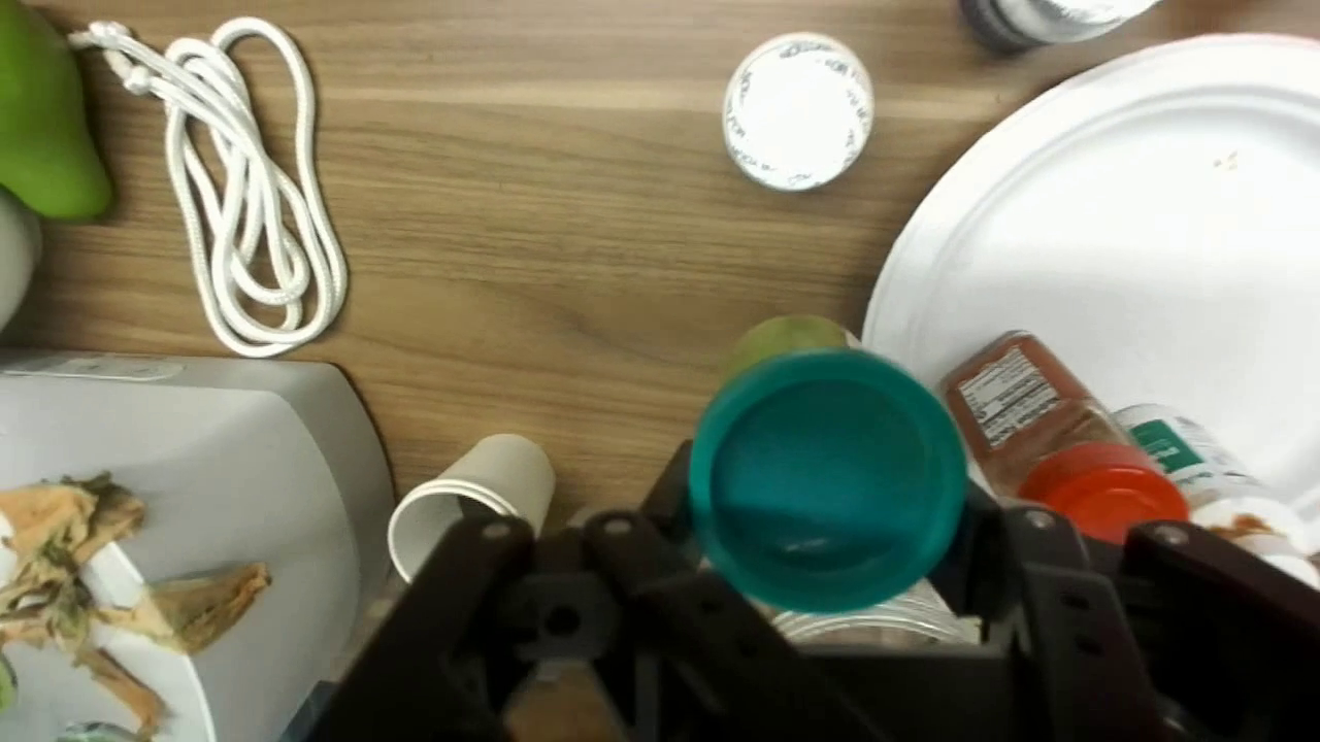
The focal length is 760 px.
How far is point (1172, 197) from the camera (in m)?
0.28
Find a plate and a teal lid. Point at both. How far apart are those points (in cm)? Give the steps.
Plate: at (1111, 233), depth ≈ 28.7 cm
Teal lid: at (827, 480), depth ≈ 14.9 cm
Offset across the image ≈ 15.6 cm
Depth offset = 28.7 - 14.9 = 13.8 cm
Distance = √(offset across the image² + depth offset²) = √(15.6² + 13.8²) = 20.8 cm
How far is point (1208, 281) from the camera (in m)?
0.29
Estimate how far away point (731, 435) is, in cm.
14.8
